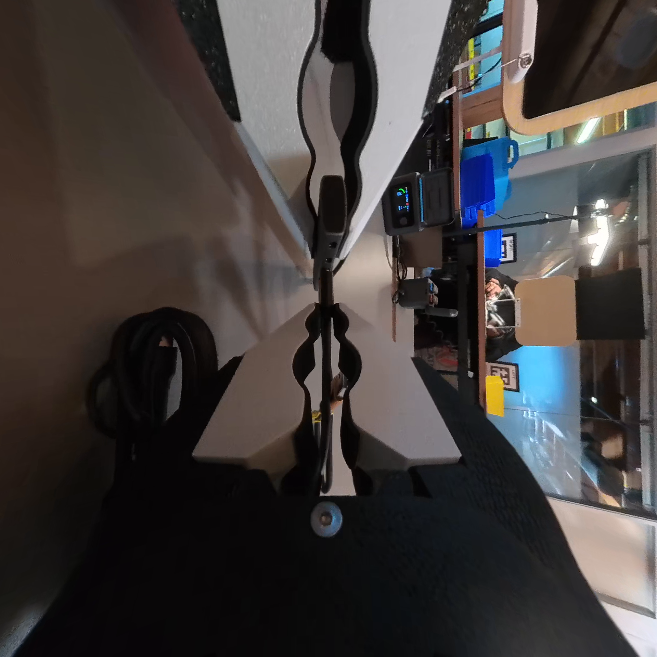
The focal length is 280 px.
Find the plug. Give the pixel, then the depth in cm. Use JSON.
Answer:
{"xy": [325, 284], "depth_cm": 13.9}

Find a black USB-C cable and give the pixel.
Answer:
[325, 355]

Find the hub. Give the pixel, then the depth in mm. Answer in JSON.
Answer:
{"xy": [332, 209], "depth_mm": 99}

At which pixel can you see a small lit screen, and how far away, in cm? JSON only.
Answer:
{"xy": [403, 206], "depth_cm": 38.1}

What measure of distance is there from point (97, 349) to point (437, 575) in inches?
4.53

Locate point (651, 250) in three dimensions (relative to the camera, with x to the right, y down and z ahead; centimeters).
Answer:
(325.0, -78.0, 277.5)

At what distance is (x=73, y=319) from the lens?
0.090m

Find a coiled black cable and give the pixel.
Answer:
[153,359]

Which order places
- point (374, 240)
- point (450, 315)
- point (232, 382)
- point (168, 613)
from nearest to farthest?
point (168, 613) → point (232, 382) → point (374, 240) → point (450, 315)

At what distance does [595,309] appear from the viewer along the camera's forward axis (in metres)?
1.234

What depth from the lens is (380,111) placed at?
91 mm

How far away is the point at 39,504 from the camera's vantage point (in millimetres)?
83

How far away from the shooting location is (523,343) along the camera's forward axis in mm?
1426

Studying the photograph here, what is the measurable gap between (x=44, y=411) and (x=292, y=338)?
79mm

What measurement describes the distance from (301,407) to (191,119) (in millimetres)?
141

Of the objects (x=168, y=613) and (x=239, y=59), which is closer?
(x=168, y=613)

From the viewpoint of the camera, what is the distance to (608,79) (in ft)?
1.047

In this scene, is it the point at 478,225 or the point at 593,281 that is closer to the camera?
the point at 593,281

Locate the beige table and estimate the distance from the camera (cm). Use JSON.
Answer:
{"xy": [106, 178], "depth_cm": 9.9}

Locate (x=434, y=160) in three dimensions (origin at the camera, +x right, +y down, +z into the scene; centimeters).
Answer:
(20.6, -32.7, 53.8)

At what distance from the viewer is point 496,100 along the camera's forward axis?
2204 mm

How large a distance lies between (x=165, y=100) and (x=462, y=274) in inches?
66.36

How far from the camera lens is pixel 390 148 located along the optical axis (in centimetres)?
10.0
